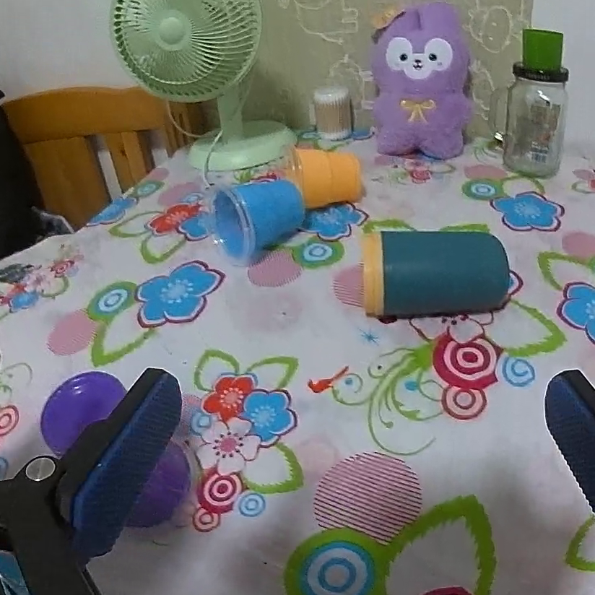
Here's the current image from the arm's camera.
Q: Width across the blue cup near (255,217), please. (in centimetres)
A: 6.3
Q: What's the z-distance of the blue cup near (255,217) from the camera (centimetres)?
A: 38.3
Q: distance from camera to the orange plastic cup near (327,178) (centimetres)?
A: 45.9
